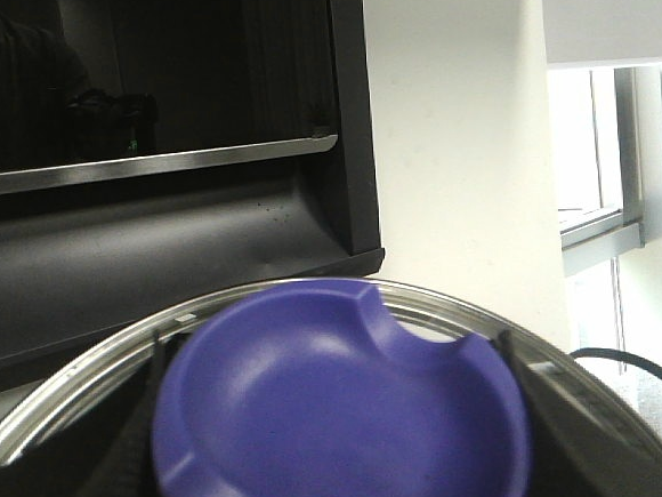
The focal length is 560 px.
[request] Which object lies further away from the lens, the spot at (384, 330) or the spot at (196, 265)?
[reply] spot at (196, 265)
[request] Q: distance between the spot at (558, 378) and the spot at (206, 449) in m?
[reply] 0.110
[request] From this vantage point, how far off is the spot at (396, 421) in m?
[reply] 0.088
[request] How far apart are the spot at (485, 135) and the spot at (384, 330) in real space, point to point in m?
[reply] 0.600
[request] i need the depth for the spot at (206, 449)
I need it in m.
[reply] 0.081
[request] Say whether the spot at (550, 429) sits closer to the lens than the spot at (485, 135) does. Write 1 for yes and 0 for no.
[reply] 1
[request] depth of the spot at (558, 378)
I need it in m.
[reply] 0.157
